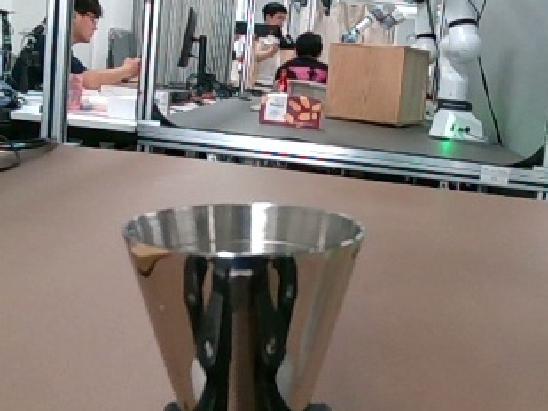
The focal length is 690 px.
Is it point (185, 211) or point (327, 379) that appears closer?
point (185, 211)

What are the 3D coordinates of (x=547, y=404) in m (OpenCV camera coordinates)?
(0.183, 0.134, 0.459)

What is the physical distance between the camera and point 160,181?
1128mm

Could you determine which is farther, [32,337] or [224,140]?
[224,140]

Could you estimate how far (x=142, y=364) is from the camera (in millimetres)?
461

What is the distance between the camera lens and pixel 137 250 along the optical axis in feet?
0.407

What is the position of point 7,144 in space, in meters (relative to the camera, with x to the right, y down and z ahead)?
(-0.512, -0.118, 1.329)

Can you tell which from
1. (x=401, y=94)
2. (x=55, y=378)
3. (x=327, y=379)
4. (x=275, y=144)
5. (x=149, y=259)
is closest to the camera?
(x=149, y=259)

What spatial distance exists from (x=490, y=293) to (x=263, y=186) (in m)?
0.539

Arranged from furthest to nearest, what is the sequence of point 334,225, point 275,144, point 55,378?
point 275,144 → point 55,378 → point 334,225

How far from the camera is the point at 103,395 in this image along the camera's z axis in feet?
1.354

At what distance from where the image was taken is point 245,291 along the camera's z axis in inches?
4.64

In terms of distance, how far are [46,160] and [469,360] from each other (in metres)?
0.898

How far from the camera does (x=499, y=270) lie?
2.609 ft

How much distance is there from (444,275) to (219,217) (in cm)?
62.6

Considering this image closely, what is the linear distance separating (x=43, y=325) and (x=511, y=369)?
1.141 ft

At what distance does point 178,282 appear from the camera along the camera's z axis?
0.391 ft

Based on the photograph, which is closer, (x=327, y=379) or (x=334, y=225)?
(x=334, y=225)

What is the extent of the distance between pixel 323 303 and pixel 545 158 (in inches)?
79.15

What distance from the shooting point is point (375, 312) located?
0.608 metres

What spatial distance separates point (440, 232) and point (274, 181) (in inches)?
14.75

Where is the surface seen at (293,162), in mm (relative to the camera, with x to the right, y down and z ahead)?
(56, -125, 1967)

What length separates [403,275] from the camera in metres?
0.732
